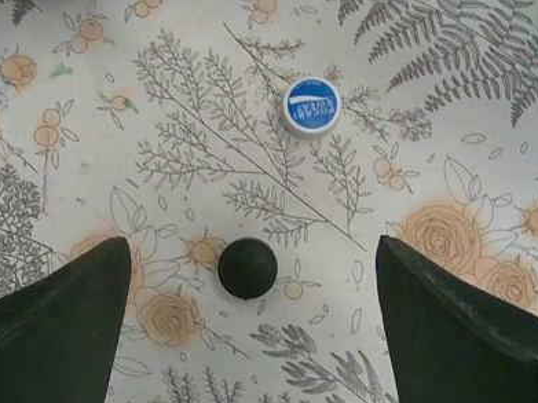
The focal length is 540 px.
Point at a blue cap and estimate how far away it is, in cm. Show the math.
Position in the image: (310, 106)
Edge pixels: (282, 105), (339, 105)
Size in the image = 339 − 282 = 57 px
True size ≈ 2.8 cm
Depth = focal length × true size ÷ size in the image = 540 × 2.8 ÷ 57 = 26.5 cm
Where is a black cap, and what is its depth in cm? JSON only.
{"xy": [248, 268], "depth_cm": 26.2}
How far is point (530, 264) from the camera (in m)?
0.272
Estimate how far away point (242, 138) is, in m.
0.280
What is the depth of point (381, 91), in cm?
28.1
